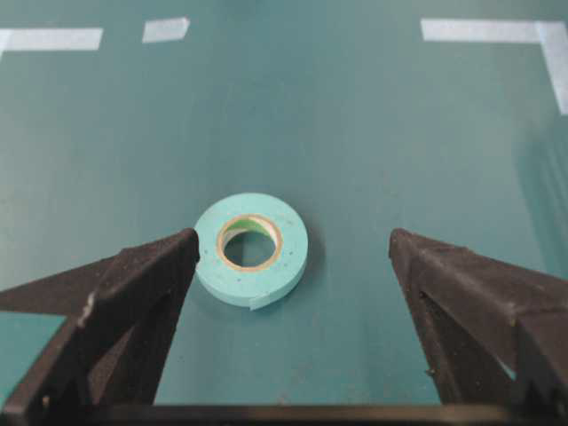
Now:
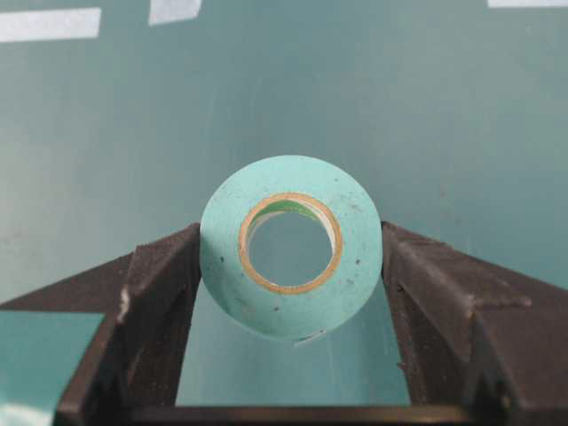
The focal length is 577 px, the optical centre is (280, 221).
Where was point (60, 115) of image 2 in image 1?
[61, 108]
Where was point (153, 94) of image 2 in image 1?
[143, 94]
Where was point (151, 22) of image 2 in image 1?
[144, 41]
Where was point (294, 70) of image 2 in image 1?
[263, 80]
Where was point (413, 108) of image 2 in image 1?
[361, 112]
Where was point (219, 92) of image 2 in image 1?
[199, 95]
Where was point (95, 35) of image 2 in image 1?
[96, 48]
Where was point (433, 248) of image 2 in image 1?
on the gripper
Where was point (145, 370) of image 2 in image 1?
on the gripper
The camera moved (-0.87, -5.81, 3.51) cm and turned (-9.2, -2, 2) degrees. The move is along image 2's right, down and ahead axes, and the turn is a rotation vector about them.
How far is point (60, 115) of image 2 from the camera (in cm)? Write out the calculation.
In image 1: (61, 108)
Lens distortion: small
With the camera's turn undone = (61, 108) rotated by (9.2, 2, -2) degrees = (69, 18)
Shift in y = 18 - 115 = -97 px
Pixels from centre = 18 - 221 = -203 px
Depth = (focal length * move down - pixels from centre * move ahead) / shift = (577 * (-5.81) - (-203) * 3.51) / (-97) = (-3352.37 - (-712.53)) / (-97) = -2639.84 / (-97) = 27.2 cm
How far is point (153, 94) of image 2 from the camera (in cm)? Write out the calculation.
In image 1: (143, 94)
Lens distortion: small
With the camera's turn undone = (143, 94) rotated by (9.2, 2, -2) degrees = (152, -1)
Shift in y = -1 - 94 = -95 px
Pixels from centre = -1 - 221 = -222 px
Depth = (focal length * move down - pixels from centre * move ahead) / shift = (577 * (-5.81) - (-222) * 3.51) / (-95) = (-3352.37 - (-779.22)) / (-95) = -2573.15 / (-95) = 27.1 cm
